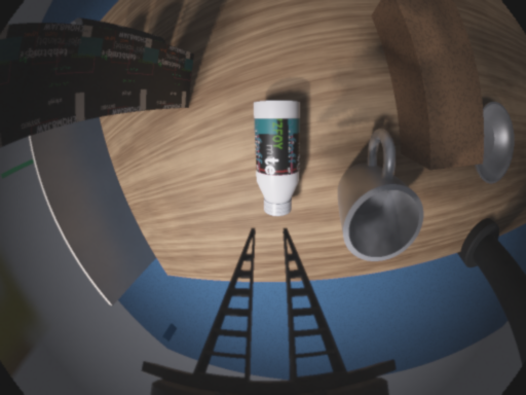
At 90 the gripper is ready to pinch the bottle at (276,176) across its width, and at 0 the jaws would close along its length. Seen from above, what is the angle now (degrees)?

approximately 88°

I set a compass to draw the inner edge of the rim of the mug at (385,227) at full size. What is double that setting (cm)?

approximately 6.4 cm

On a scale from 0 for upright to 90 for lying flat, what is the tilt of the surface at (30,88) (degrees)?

approximately 0°

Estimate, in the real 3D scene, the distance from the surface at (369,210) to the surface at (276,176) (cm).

approximately 12.0 cm

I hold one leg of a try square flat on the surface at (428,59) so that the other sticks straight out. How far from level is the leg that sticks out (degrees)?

approximately 90°

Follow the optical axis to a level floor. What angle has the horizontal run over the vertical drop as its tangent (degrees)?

approximately 28°

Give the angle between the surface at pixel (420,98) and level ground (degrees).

approximately 89°

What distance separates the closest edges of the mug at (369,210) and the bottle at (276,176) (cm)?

approximately 4.3 cm

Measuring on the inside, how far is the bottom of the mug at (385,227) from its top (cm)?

approximately 7.2 cm

